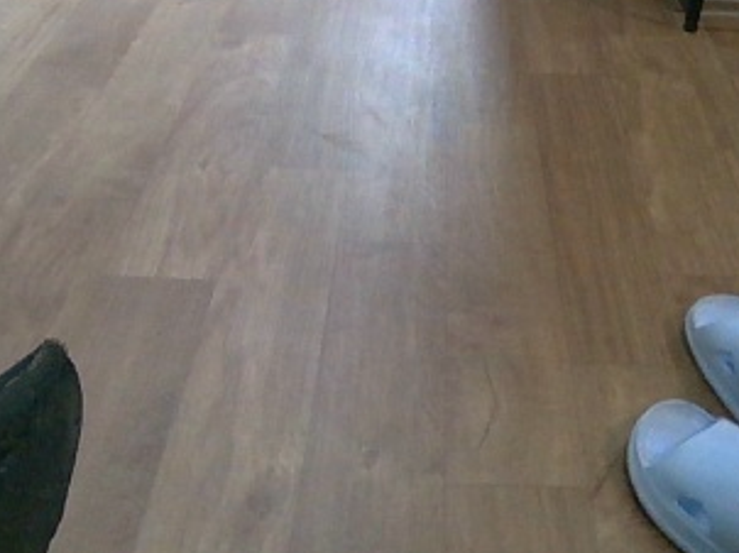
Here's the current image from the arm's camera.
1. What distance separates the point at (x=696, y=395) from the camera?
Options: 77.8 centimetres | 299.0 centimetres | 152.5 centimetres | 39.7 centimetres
77.8 centimetres
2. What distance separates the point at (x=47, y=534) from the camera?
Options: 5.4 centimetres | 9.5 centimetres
9.5 centimetres
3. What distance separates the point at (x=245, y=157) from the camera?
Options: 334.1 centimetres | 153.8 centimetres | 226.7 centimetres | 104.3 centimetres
104.3 centimetres
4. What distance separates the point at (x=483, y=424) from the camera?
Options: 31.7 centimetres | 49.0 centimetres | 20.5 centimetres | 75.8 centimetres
75.8 centimetres
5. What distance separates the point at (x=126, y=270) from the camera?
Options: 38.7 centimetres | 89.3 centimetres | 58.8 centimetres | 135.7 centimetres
89.3 centimetres
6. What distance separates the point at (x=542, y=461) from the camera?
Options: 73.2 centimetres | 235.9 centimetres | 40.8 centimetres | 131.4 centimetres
73.2 centimetres
